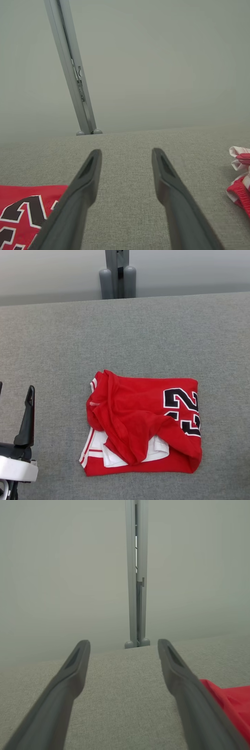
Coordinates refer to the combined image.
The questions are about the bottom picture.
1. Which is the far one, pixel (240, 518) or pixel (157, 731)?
pixel (240, 518)
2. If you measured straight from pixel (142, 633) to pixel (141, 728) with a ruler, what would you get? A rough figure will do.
~544 mm
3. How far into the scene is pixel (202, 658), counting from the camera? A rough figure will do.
~371 mm
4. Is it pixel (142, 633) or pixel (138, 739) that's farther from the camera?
pixel (142, 633)
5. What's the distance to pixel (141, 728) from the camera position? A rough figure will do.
~222 mm
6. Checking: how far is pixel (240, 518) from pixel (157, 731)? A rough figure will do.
~778 mm
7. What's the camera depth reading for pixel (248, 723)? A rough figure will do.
~186 mm
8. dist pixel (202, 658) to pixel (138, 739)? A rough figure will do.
~236 mm
